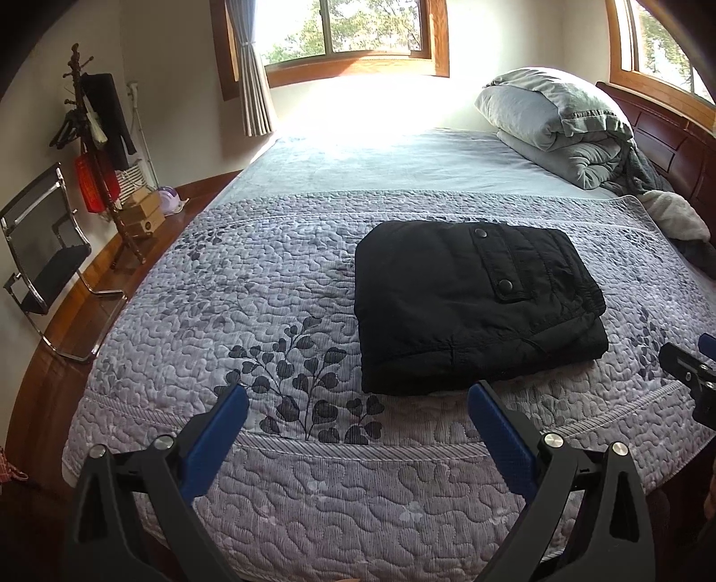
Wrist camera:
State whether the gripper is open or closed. It is open.
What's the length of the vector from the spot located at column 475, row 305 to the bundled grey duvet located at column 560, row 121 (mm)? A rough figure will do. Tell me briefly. Roughly 974 millimetres.
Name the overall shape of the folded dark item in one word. Rectangular
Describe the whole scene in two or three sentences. A folded black padded garment lies on a bed covered with a grey quilted spread with a dark leaf pattern. Bundled bedding sits near the headboard, and sunlight comes in through wood-framed windows. A black chair and a coat rack stand against the wall on the left.
